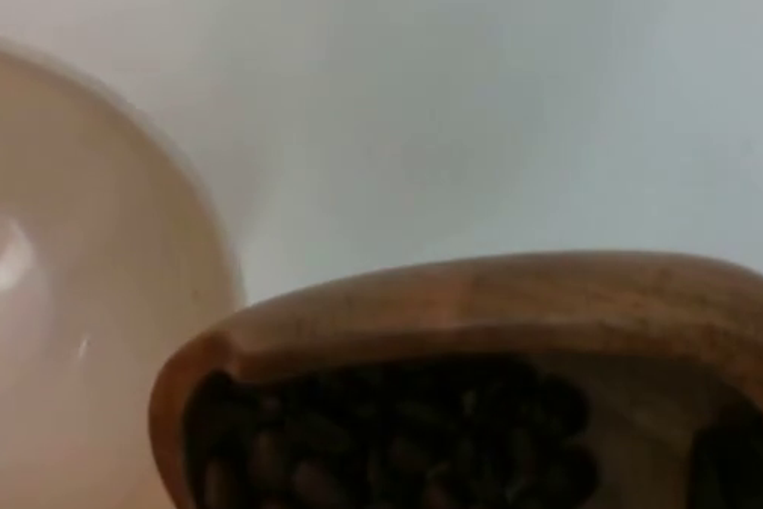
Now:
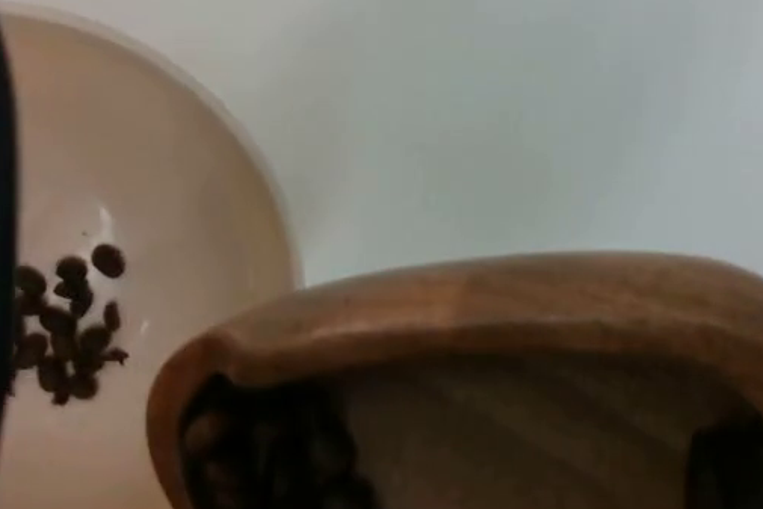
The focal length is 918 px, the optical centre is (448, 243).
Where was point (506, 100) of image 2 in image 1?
[439, 48]
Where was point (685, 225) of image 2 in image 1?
[641, 148]
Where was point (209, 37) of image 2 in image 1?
[114, 31]
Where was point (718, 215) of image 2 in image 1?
[673, 131]
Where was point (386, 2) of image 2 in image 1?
out of view
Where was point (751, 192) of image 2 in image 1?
[704, 102]
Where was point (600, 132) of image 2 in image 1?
[541, 65]
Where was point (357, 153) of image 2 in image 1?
[292, 128]
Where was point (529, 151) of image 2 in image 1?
[471, 98]
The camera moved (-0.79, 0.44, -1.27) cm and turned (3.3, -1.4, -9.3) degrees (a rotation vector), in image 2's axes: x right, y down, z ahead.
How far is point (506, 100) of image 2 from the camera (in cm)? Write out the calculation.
In image 1: (439, 48)
Lens distortion: small
Without the rotation = (439, 48) rotated by (-3.3, 1.4, 9.3) degrees = (488, 105)
Parallax in x = 488 - 506 = -18 px
Pixels from centre = 488 - 448 = 40 px
Depth = (focal length · move right - pixels from centre · move ahead) / parallax = (918 · (-0.79) - 40 · (-1.27)) / (-18) = (-725.22 - (-50.8)) / (-18) = -674.42 / (-18) = 37.5 cm
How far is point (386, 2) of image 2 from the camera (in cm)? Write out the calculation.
In image 1: out of view, so can't triangulate
Depth ≈ 37.4 cm
